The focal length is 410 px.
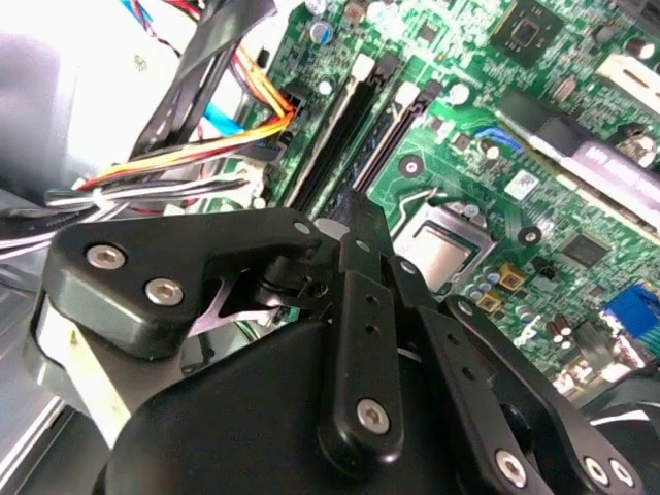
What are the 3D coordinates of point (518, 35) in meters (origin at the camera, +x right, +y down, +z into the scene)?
(0.078, -0.085, 0.166)

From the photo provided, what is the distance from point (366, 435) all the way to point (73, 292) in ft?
0.176

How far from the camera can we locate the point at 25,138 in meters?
0.224

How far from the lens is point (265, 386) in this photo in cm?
7.0

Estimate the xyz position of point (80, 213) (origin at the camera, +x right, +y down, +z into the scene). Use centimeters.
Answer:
(-10.2, -1.2, 16.7)

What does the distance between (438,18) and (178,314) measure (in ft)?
0.516

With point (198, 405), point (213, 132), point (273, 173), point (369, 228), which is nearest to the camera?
point (198, 405)

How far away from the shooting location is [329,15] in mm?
167

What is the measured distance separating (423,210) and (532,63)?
79 mm

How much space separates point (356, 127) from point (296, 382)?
0.452 feet

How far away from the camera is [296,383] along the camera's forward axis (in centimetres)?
7.3

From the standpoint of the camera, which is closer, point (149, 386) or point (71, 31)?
point (149, 386)

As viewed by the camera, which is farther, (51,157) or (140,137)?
(51,157)

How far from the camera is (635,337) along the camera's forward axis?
0.209m

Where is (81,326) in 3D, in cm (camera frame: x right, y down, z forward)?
(-4.3, 1.4, 7.1)

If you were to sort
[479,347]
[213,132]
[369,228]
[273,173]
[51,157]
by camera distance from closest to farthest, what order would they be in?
[479,347], [369,228], [213,132], [273,173], [51,157]

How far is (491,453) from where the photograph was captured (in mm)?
68

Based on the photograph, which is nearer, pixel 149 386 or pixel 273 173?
pixel 149 386

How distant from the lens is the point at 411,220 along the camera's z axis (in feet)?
0.686

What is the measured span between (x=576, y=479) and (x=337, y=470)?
5.1cm

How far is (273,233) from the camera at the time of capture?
109mm

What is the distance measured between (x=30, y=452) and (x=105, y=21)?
20.7 cm

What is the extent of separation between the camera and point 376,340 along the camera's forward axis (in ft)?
0.270
